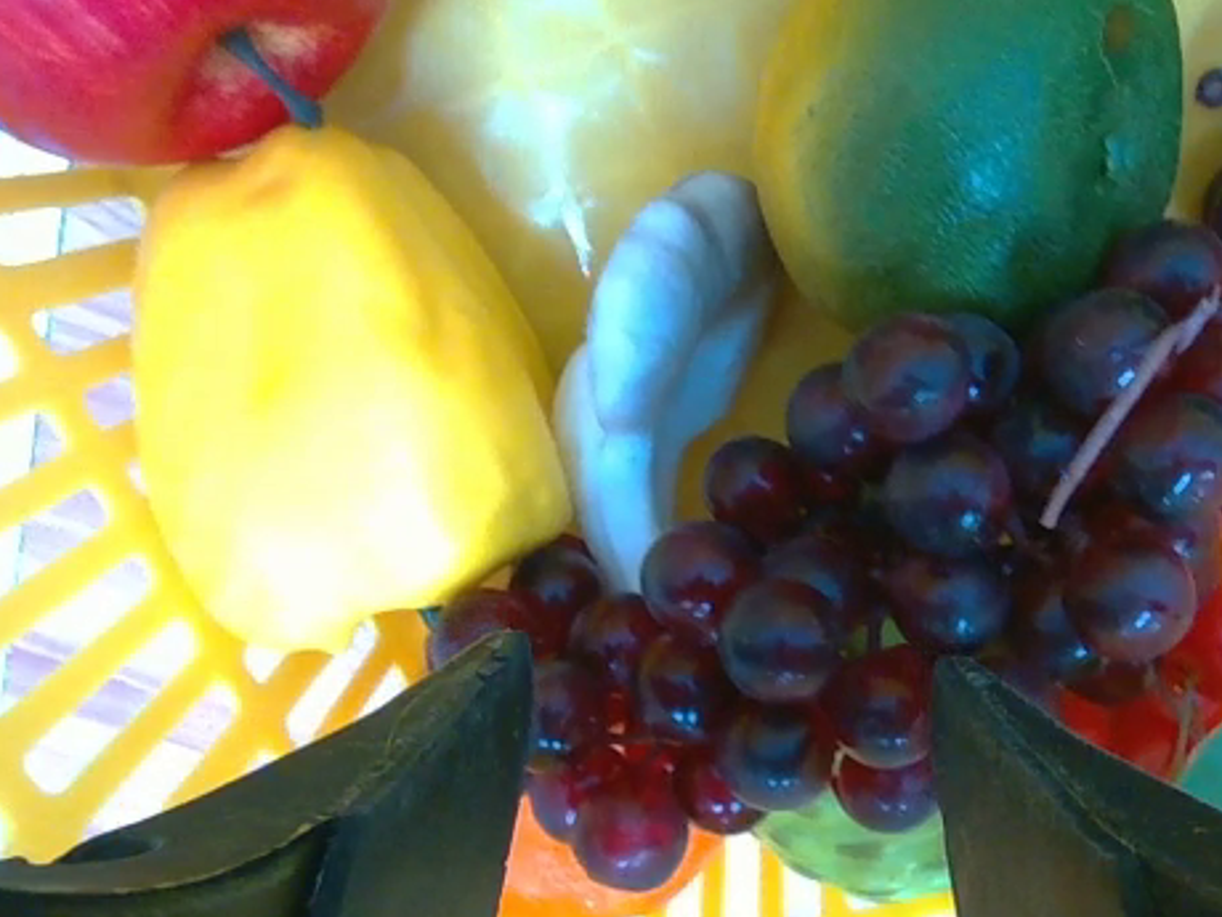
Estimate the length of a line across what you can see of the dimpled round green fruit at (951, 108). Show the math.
Real size ≈ 6.5 cm
Endpoints: (761, 108), (1180, 108)
Size in the image = 1180 - 761 = 419 px
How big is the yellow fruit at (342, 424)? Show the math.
Real size ≈ 8.7 cm
Endpoints: (215, 163), (429, 603)
Size in the image = sqrt((429 - 215)^2 + (603 - 163)^2) = 489 px
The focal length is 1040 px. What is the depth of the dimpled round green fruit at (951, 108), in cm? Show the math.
Distance = focal length * real size / size in the image = 1040 * 6.5 / 419 = 16.1 cm
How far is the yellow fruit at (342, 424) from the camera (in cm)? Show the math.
Distance = focal length * real size / size in the image = 1040 * 8.7 / 489 = 18.5 cm
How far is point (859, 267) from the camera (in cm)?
16.2
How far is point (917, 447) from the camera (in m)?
0.151
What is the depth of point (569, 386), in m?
0.184
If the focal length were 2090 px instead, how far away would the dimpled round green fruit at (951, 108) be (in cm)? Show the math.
Distance = focal length * real size / size in the image = 2090 * 6.5 / 419 = 32.4 cm
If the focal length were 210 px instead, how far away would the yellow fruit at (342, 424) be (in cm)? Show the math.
Distance = focal length * real size / size in the image = 210 * 8.7 / 489 = 3.7 cm
